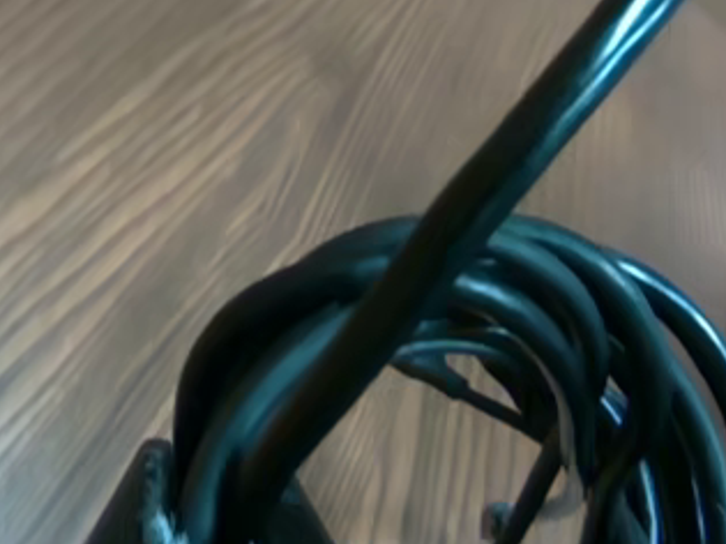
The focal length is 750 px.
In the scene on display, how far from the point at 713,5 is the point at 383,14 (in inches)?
20.44

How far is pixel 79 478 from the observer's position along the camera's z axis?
21.6 cm

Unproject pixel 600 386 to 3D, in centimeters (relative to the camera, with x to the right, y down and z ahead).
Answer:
(3.0, 1.5, 10.6)

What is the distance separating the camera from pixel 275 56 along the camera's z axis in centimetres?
37.3

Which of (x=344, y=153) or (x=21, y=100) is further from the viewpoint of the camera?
(x=344, y=153)

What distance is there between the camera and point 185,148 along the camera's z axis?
0.306 metres

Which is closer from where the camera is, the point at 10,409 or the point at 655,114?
the point at 10,409

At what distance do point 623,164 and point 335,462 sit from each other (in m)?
0.345

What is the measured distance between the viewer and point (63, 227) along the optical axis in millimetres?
252

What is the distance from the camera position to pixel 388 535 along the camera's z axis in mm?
274

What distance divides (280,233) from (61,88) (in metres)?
0.108

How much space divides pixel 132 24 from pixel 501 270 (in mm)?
280

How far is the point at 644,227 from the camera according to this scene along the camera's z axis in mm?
503

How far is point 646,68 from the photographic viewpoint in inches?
25.67

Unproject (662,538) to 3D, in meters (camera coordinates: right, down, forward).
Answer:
(0.042, 0.038, 0.119)

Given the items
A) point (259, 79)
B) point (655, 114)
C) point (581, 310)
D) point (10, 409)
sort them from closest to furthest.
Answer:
1. point (581, 310)
2. point (10, 409)
3. point (259, 79)
4. point (655, 114)

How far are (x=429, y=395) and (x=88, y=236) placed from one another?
0.152 m

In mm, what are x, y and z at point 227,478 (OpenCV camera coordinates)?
(-14, 20, 74)

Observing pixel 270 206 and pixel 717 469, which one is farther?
pixel 270 206

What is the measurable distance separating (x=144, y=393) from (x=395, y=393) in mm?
107

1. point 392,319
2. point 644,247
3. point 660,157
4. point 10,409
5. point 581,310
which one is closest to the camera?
point 392,319

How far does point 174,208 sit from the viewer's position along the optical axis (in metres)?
0.286

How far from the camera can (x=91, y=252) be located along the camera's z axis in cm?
25.4
